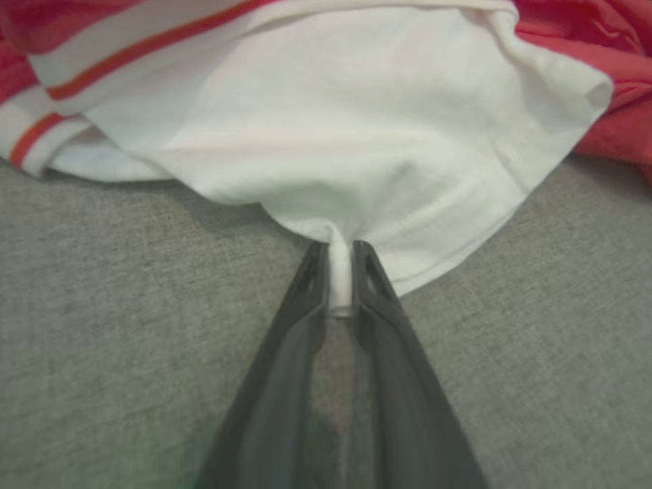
Which one is farther, camera-wise: the spot at (385, 353) or the spot at (640, 275)? spot at (640, 275)
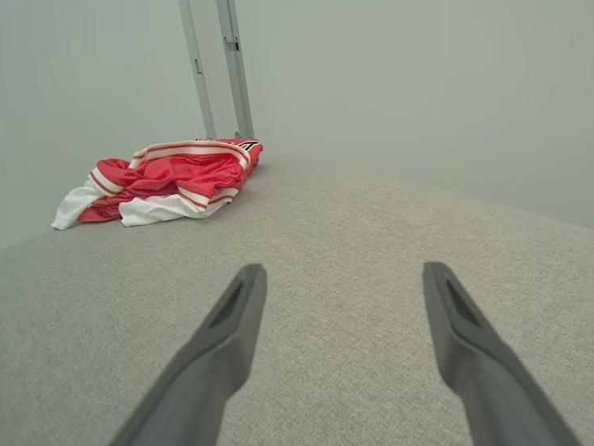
Which one is farther, camera-wise: the spot at (257, 116) or the spot at (526, 316)? spot at (257, 116)
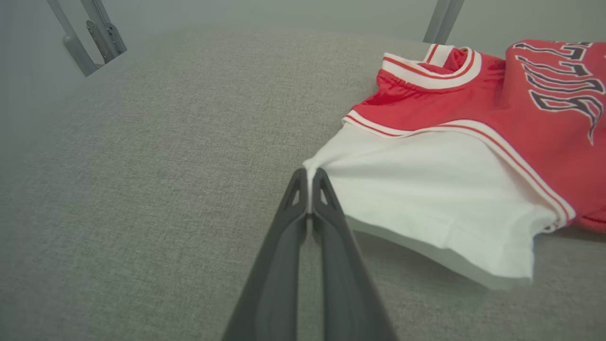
Which one is farther, camera-wise: the spot at (231, 56) or the spot at (500, 75)? spot at (231, 56)
